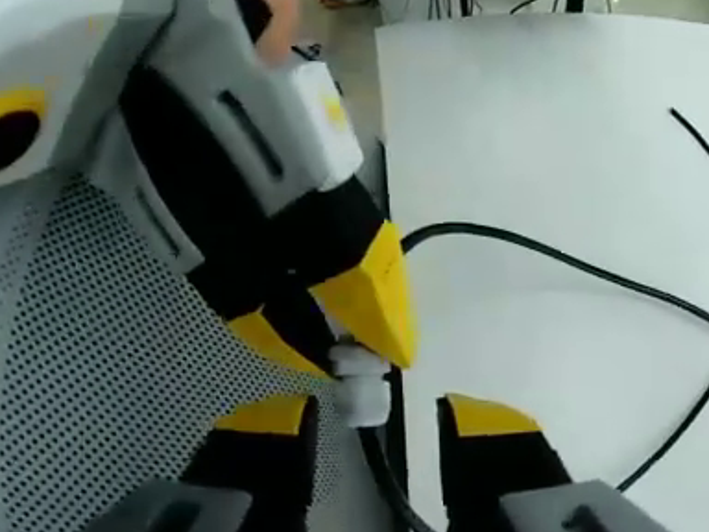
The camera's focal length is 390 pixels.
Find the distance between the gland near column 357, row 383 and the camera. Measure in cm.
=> Close to 12.7 cm.
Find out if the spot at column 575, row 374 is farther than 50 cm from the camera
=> no
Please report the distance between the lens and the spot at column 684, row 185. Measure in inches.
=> Approximately 10.3 in.
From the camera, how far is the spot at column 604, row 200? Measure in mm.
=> It's 279 mm away.
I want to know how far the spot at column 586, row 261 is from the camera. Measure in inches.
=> Somewhere near 10.3 in.
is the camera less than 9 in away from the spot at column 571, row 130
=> no
